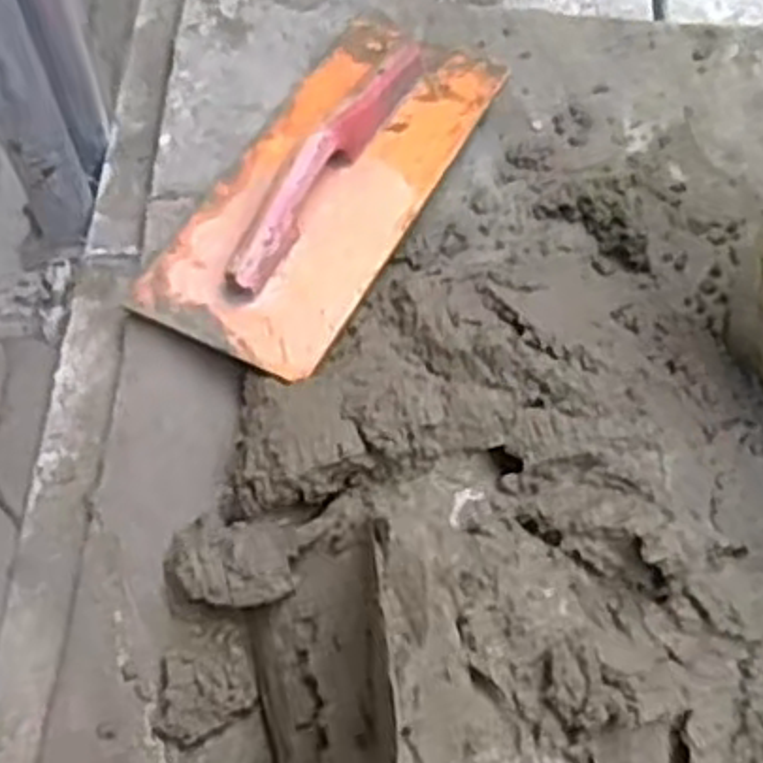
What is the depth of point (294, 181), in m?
0.885
